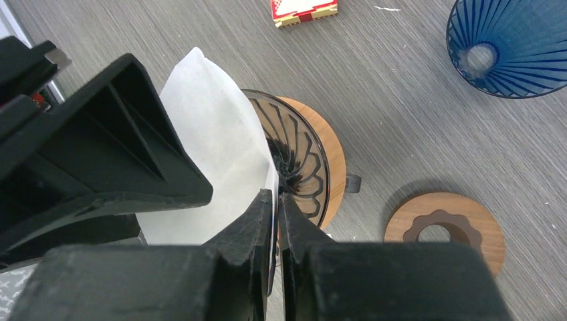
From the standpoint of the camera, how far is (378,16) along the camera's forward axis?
0.290 m

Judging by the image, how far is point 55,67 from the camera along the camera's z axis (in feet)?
0.349

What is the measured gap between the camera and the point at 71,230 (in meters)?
0.144

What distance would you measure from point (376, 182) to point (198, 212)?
0.658 feet

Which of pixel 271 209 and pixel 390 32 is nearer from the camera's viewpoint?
pixel 271 209

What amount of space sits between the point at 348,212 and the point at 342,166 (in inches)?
4.11

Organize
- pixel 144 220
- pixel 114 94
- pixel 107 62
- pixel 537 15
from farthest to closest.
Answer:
pixel 107 62
pixel 537 15
pixel 144 220
pixel 114 94

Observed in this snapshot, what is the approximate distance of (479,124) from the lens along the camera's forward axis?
272 mm

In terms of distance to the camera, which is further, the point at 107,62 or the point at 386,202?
the point at 107,62

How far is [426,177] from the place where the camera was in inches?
11.23

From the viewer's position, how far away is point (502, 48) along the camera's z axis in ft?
0.826

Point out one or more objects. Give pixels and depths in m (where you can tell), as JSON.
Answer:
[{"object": "white filter", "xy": [213, 147], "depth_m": 0.146}, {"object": "dripper", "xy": [303, 157]}]

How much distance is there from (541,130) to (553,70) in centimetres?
7.9

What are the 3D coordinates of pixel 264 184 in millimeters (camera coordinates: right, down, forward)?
(-8, 10, 141)

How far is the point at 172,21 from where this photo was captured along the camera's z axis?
346 mm

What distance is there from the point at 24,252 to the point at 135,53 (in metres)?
0.303

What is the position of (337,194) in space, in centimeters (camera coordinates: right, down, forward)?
(4.4, 2.4, 22.2)

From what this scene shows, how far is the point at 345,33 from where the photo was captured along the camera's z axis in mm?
298
